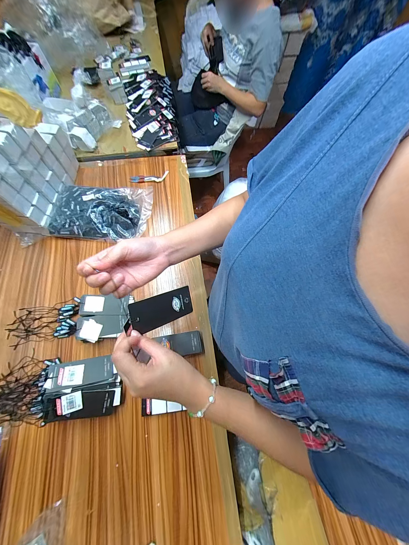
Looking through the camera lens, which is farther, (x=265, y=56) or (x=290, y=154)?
(x=265, y=56)

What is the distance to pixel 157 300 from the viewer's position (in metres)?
0.30

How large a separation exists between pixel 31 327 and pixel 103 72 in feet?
2.95

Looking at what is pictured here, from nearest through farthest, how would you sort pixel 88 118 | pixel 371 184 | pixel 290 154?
pixel 371 184 < pixel 290 154 < pixel 88 118

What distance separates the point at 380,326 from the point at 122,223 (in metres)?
0.58

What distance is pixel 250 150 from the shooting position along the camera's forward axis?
203.3 centimetres

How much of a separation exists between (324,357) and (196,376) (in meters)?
0.16

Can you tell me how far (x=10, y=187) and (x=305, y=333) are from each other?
25.60 inches

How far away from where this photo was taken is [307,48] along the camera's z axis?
1.67m

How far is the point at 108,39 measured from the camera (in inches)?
38.12

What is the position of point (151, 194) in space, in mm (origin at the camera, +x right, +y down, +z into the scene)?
(-165, -241, 601)

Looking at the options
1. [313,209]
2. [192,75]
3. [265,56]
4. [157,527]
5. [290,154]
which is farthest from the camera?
[192,75]

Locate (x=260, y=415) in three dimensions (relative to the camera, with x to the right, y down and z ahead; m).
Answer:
(0.076, 0.194, 0.265)

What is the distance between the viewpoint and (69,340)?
48.0cm

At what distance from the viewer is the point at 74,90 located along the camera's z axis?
0.59 metres

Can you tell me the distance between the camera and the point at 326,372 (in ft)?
0.52

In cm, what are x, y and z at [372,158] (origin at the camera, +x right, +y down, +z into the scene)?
(12.2, -8.3, 14.2)

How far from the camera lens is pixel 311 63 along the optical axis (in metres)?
1.80

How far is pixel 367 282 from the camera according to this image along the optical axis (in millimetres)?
146

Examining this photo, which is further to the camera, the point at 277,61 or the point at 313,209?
the point at 277,61

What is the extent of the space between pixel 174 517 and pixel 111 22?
175.3cm

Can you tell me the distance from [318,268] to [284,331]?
6.9 centimetres

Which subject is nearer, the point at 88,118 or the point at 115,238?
the point at 115,238
